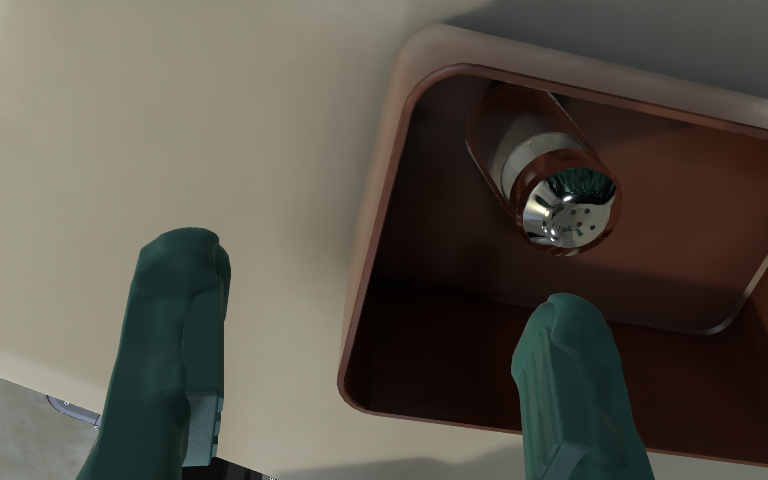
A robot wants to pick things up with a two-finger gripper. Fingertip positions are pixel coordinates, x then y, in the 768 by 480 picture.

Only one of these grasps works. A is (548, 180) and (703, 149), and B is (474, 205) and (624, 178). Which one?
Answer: B

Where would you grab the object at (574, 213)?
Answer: [[480, 223], [622, 132]]

